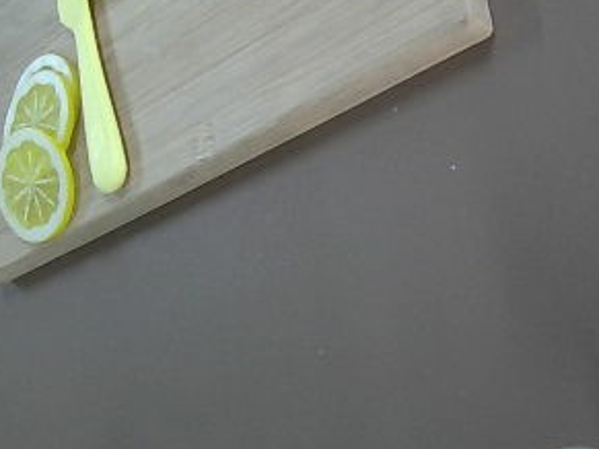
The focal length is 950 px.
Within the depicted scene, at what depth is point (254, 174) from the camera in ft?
1.417

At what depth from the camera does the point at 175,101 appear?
0.450 meters

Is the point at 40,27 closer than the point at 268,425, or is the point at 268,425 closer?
the point at 268,425

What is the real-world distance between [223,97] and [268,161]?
0.034 m

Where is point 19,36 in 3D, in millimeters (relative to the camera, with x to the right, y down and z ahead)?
(-153, -104, 555)

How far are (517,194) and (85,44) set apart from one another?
25.8 cm

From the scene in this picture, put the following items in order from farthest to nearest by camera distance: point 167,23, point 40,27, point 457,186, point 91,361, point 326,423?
point 40,27
point 91,361
point 167,23
point 326,423
point 457,186

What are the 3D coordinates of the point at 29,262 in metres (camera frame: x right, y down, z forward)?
(-0.141, 0.020, 0.529)

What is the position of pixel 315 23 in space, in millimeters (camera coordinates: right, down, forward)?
(7, -82, 394)

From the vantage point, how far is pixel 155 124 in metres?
0.459

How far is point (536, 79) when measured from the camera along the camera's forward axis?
0.335 meters

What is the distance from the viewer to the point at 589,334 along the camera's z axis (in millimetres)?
305

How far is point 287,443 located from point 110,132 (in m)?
0.176

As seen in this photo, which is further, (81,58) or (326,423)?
(81,58)

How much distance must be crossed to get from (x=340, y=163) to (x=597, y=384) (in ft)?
0.480

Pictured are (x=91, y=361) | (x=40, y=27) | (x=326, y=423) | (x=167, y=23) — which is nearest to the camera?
(x=326, y=423)

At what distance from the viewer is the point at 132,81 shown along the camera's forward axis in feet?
1.558

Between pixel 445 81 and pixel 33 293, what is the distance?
28.2 centimetres

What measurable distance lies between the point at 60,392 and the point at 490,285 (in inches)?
10.45

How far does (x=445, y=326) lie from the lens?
346 millimetres

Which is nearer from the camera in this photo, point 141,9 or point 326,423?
point 326,423

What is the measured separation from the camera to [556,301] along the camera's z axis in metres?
0.316

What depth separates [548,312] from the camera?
0.318 metres
